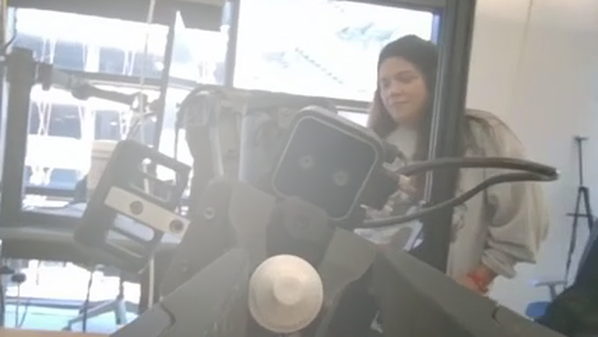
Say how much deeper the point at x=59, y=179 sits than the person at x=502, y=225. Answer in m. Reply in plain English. Around 1.85 m deeper.
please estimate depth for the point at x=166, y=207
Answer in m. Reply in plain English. 0.21 m or so.
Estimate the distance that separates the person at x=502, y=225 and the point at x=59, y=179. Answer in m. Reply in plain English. My estimate is 2.93 m.
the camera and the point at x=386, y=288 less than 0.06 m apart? No.
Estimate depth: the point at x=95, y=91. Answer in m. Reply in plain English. 1.13 m or so.
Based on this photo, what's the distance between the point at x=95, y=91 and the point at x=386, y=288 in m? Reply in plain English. My estimate is 1.19 m.
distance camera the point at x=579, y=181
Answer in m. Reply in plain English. It's 3.34 m away.
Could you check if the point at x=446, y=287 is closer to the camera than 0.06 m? No.
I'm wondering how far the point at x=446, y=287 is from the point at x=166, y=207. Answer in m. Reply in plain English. Around 0.16 m.
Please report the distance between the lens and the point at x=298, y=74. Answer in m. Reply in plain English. Close to 3.45 m.
